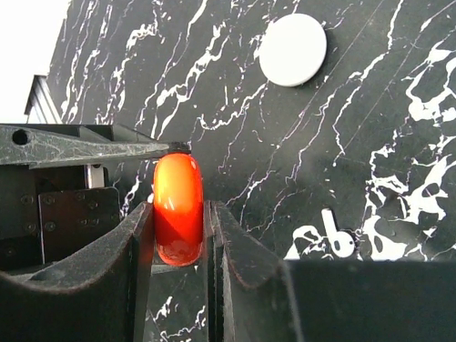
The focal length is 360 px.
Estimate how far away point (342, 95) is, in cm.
23.4
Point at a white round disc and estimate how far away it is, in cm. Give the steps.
Pixel: (292, 51)
Opposite edges: (292, 15), (292, 85)
Span in pixels = 85 - 15 = 70 px
Real span ≈ 4.9 cm
Distance = focal length * real span / span in pixels = 360 * 4.9 / 70 = 25.2 cm
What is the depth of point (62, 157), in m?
0.172
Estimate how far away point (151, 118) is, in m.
0.401
